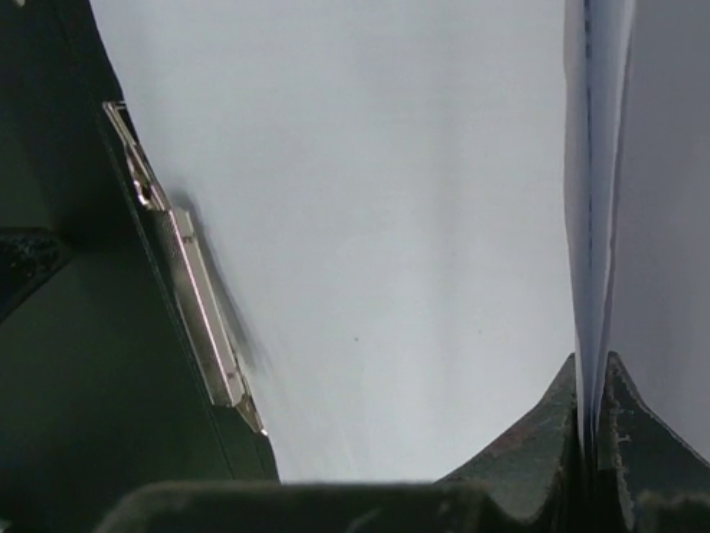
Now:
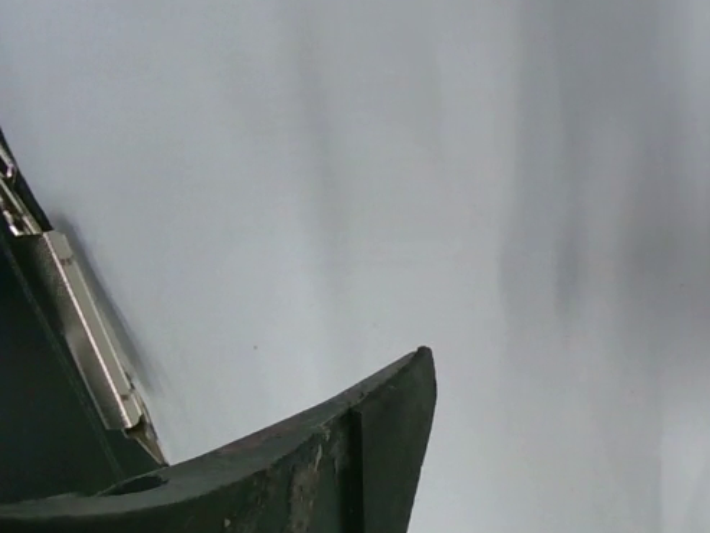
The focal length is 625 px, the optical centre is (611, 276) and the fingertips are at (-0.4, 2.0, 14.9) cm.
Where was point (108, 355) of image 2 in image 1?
[218, 334]
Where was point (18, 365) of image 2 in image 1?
[138, 327]
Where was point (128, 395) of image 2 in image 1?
[234, 373]
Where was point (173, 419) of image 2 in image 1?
[273, 401]
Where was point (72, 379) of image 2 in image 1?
[186, 353]
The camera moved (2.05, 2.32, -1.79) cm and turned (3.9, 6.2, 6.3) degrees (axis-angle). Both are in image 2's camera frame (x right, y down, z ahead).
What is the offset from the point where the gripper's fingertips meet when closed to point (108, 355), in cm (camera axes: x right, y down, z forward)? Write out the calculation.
Same point in image 1: (218, 334)
Lens distortion: small
With the camera's turn undone = (218, 334) rotated by (-3.9, -6.2, -6.3) degrees = (123, 434)
Disparity in y = 434 - 355 = 79 px
Pixels from centre = 434 - 276 = 158 px
Depth = (focal length · move down - pixels from centre · move ahead) / disparity = (625 · 2.32 - 158 · (-1.79)) / 79 = (1450 - (-282.82)) / 79 = 1732.82 / 79 = 21.9 cm
Right of the camera ≈ -17.9 cm
Down from the camera ≈ 2.8 cm
Offset = (right, down, depth) - fingertips = (-17.9, 2.8, 21.9) - (-0.4, 2.0, 14.9) = (-17.5, 0.8, 7.0) cm
Between the fingers? no
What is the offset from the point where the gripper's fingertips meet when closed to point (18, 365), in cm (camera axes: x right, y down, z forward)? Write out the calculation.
Same point in image 1: (138, 327)
Lens distortion: small
With the camera's turn undone = (138, 327) rotated by (-3.9, -6.2, -6.3) degrees = (27, 438)
Disparity in y = 438 - 365 = 73 px
Pixels from centre = 438 - 276 = 162 px
Depth = (focal length · move down - pixels from centre · move ahead) / disparity = (625 · 2.32 - 162 · (-1.79)) / 73 = (1450 - (-289.98)) / 73 = 1739.98 / 73 = 23.8 cm
Right of the camera ≈ -22.9 cm
Down from the camera ≈ 3.4 cm
Offset = (right, down, depth) - fingertips = (-22.9, 3.4, 23.8) - (-0.4, 2.0, 14.9) = (-22.5, 1.4, 8.9) cm
Between the fingers? no
